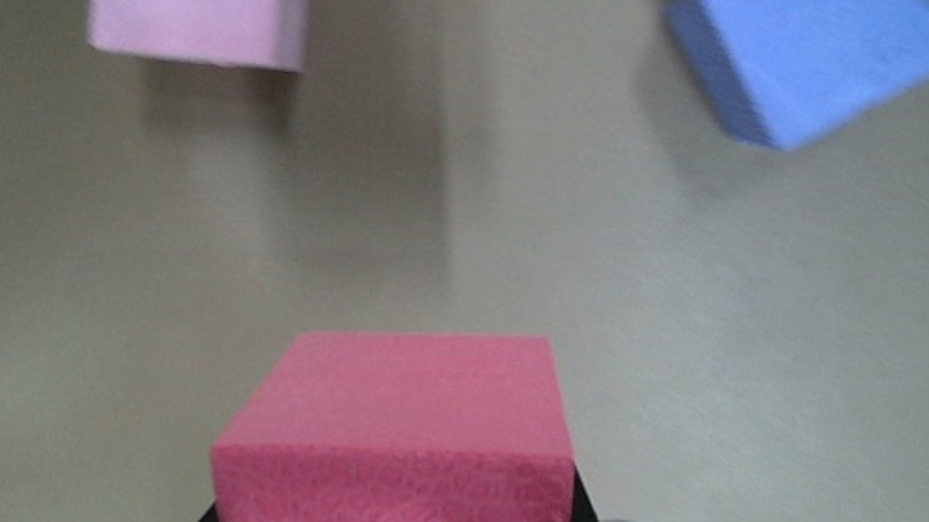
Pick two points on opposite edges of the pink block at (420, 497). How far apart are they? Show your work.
True size: about 5.6 cm
Edges: (217, 497), (570, 497)
Size in pixels = 570 - 217 = 353 px
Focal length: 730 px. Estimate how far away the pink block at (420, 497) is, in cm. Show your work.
Depth = focal length * true size / size in pixels = 730 * 5.6 / 353 = 11.6 cm
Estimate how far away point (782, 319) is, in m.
0.295
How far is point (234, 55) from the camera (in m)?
0.240
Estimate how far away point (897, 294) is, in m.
0.289
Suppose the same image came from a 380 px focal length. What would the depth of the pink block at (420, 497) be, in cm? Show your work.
Depth = focal length * true size / size in pixels = 380 * 5.6 / 353 = 6.0 cm
